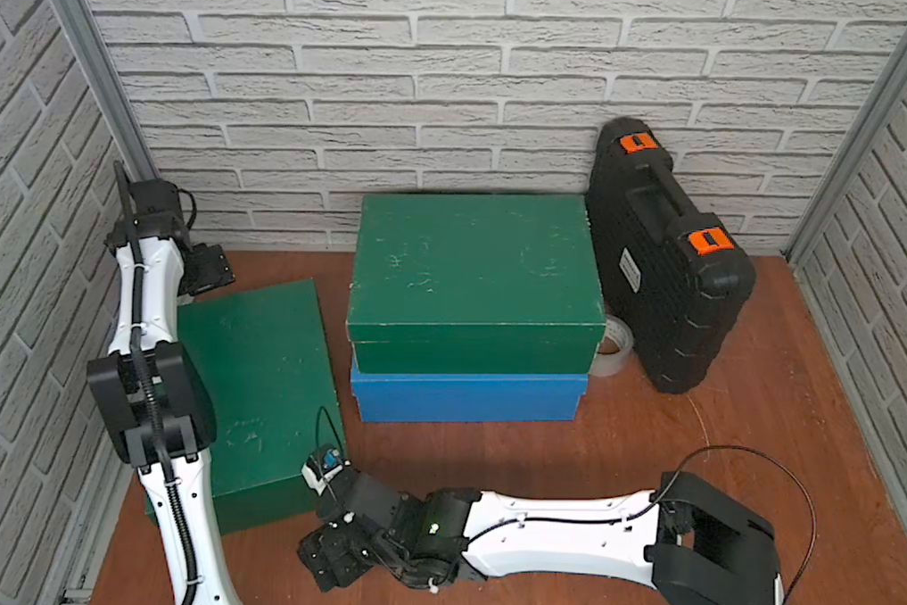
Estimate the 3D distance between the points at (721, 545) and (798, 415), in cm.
59.6
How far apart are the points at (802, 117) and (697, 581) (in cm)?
87.9
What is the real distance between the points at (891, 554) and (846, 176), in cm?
60.4
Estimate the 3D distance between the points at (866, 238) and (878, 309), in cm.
12.3
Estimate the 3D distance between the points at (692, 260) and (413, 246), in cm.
37.9
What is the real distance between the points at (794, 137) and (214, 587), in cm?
109.2
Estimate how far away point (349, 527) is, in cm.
62.5
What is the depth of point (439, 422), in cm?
99.7
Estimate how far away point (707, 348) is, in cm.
94.0
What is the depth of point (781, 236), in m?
1.26
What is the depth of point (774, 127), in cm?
107.5
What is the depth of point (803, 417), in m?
1.01
